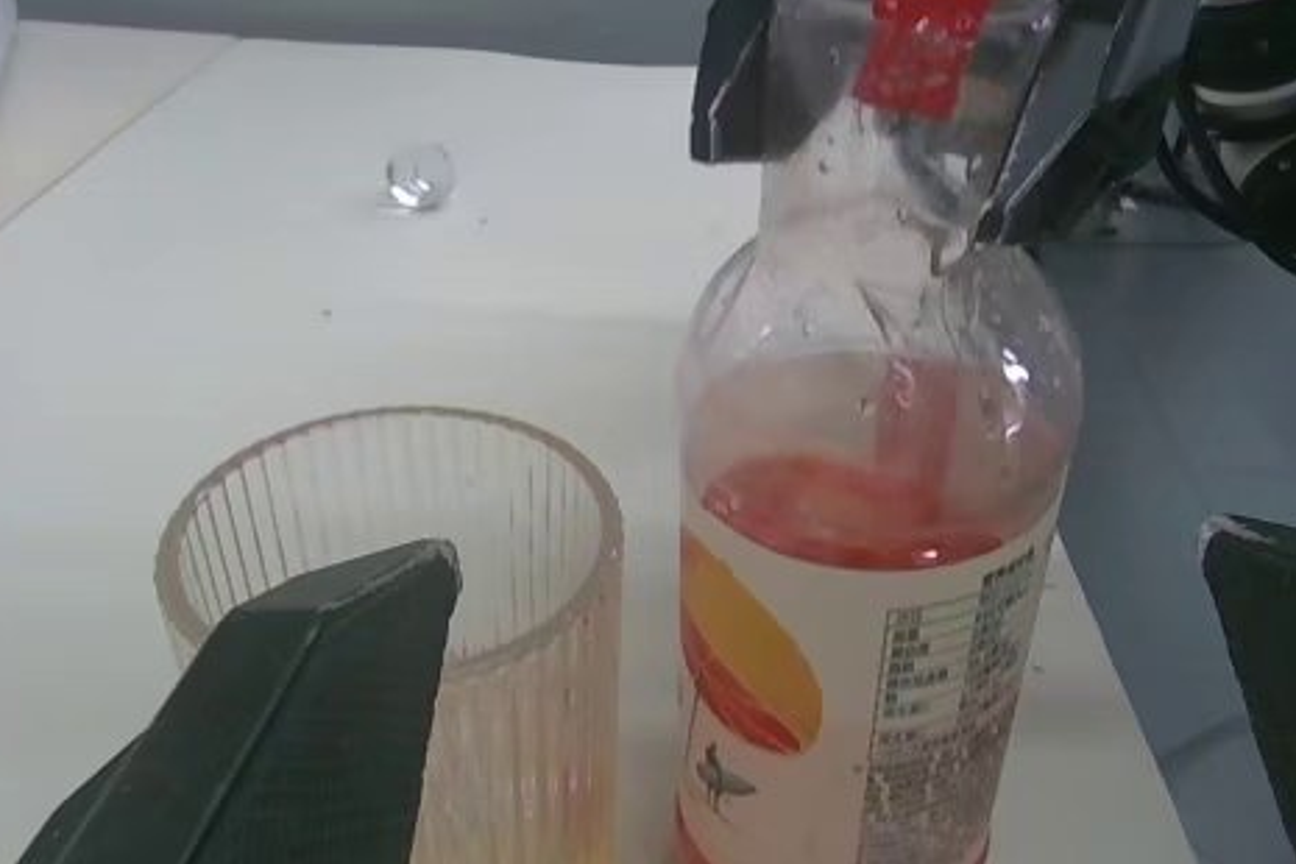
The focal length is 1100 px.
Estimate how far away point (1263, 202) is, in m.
0.338
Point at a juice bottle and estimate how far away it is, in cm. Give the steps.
Pixel: (879, 366)
Edge pixels: (681, 378), (1078, 401)
Apparent size = √((1078 - 681)² + (401 - 378)²) = 398 px
True size ≈ 5.9 cm
Depth = focal length · true size / apparent size = 1100 · 5.9 / 398 = 16.3 cm
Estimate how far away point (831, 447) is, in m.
0.154
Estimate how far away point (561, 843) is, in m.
0.188
